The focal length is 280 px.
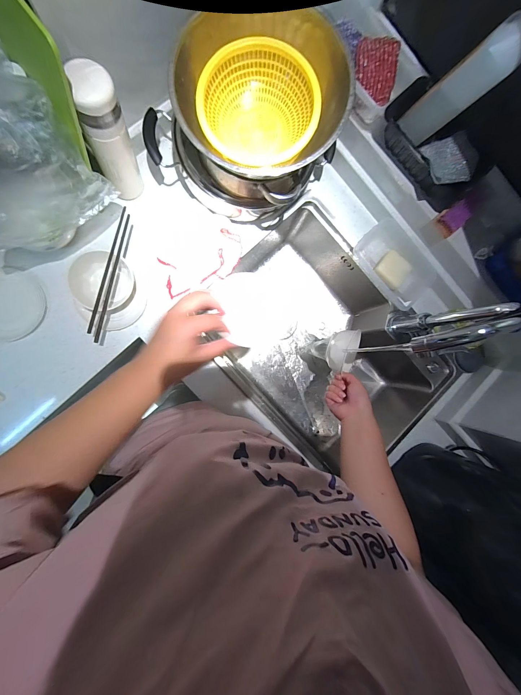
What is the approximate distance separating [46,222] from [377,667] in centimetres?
63.9

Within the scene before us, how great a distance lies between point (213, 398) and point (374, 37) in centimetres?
75.8

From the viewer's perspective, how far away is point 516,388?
2.546ft

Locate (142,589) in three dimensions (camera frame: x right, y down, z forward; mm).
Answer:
(-67, 138, 159)

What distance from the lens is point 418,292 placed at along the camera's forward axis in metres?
0.71

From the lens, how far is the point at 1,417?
536mm

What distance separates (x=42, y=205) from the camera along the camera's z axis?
437 millimetres

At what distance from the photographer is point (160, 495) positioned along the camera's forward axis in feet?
0.69

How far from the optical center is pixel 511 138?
2.075ft

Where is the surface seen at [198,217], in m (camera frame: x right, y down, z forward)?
(-0.134, -0.283, 0.606)

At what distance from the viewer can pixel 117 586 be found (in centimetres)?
15.5

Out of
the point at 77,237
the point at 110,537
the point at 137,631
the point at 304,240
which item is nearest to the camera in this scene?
the point at 137,631

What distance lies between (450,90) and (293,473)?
2.030ft

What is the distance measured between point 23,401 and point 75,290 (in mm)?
241

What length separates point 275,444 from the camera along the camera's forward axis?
0.37 meters

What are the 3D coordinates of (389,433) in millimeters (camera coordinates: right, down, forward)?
(397, 265, 859)

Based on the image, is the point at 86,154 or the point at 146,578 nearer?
the point at 146,578

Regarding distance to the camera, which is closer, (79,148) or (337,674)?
(337,674)

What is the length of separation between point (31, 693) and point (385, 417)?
0.90m

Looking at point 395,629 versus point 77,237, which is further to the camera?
point 77,237

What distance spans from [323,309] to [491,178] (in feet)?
1.51

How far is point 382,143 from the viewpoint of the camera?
0.57 metres

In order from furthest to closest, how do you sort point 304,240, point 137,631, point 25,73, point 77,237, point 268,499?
point 304,240, point 77,237, point 25,73, point 268,499, point 137,631
